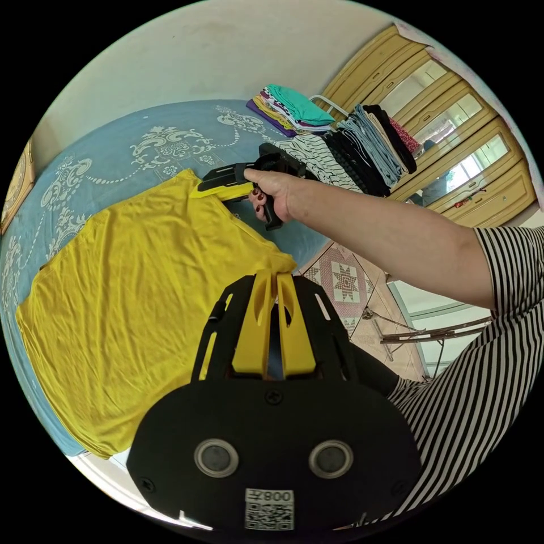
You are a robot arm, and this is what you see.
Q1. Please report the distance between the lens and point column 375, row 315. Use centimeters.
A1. About 139.4 centimeters

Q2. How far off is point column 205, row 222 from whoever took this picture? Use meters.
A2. About 0.343 meters

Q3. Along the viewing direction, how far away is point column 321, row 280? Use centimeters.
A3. About 127.9 centimeters

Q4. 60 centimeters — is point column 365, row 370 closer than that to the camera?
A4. Yes

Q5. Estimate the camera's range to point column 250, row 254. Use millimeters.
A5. About 347 millimeters

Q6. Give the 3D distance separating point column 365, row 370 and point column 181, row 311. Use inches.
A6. About 15.2 inches

